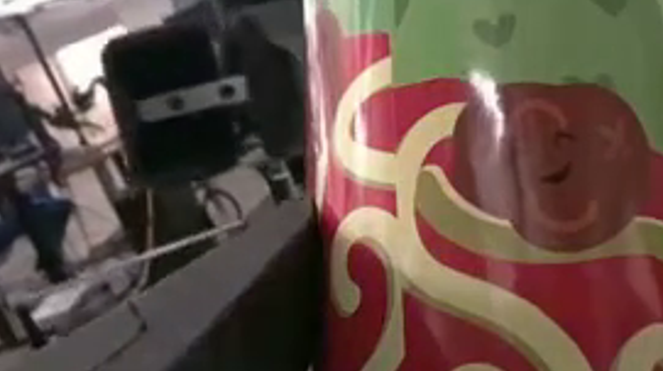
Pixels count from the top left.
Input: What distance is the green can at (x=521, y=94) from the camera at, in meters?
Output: Maybe 0.087 meters.
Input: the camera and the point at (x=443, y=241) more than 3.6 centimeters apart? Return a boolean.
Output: true
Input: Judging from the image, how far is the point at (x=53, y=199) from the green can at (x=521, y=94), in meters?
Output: About 4.677 meters.
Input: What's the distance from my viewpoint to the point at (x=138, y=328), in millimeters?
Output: Somewhere near 75 millimeters.
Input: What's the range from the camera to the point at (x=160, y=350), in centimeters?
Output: It's roughly 7.0 centimeters from the lens.
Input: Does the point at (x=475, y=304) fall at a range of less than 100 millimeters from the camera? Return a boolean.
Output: true
